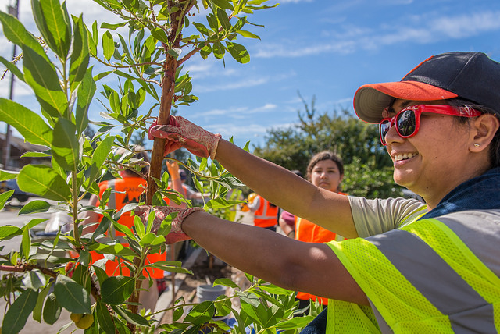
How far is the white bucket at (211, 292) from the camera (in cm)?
377.7
